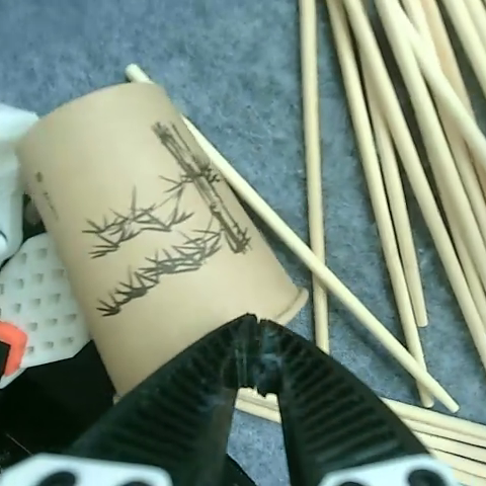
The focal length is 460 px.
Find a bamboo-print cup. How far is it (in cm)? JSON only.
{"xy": [165, 255], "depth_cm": 13.3}
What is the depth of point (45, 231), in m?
0.18
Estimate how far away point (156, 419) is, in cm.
8.8
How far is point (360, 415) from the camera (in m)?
0.09
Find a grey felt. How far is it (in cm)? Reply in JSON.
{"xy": [223, 56], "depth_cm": 17.0}
